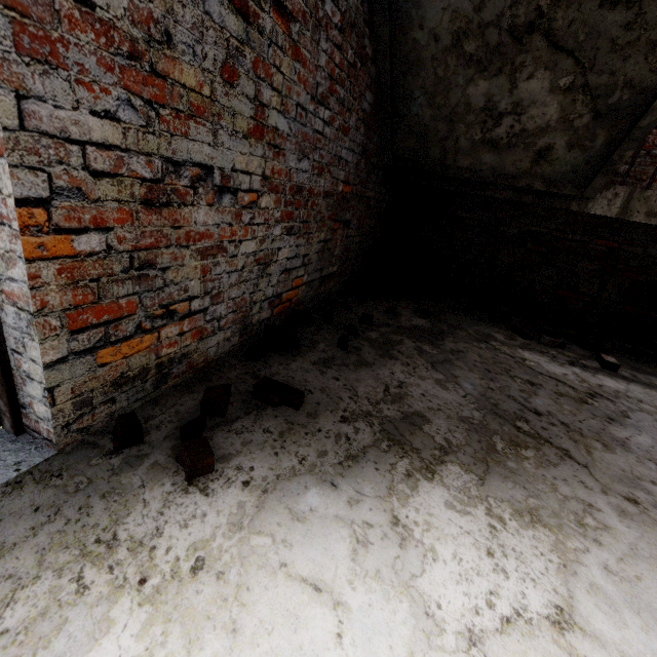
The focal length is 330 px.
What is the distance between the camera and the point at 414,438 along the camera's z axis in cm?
183

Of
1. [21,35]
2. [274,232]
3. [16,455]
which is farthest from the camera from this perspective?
[274,232]

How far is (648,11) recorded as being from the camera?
2.19 metres

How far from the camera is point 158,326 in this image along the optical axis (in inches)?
64.1

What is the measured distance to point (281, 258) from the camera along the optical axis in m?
2.57

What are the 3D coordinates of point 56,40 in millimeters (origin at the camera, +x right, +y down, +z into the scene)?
(-781, -828, 945)

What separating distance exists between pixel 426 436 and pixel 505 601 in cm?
81

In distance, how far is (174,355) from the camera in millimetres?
1791

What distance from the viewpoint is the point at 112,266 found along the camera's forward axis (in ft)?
4.30

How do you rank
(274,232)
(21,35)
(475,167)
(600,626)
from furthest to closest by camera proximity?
(475,167) → (274,232) → (600,626) → (21,35)

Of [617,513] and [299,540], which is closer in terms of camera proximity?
[299,540]

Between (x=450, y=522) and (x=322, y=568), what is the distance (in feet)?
1.94

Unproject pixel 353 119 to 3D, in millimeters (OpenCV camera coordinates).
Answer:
(230, -1913, 3008)

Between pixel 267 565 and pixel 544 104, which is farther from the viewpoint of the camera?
pixel 544 104

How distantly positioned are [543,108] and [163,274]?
11.6 ft

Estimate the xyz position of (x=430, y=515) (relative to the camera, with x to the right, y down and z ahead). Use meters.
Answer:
(0.43, 0.79, 1.39)

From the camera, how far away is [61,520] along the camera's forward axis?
1.10m

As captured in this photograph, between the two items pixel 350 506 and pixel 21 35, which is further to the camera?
pixel 350 506

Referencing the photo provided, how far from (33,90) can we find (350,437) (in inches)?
69.8

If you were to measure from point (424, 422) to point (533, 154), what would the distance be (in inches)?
126

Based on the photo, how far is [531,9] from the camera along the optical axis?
2398mm

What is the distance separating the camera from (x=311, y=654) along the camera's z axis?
91 cm

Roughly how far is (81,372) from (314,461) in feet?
3.47
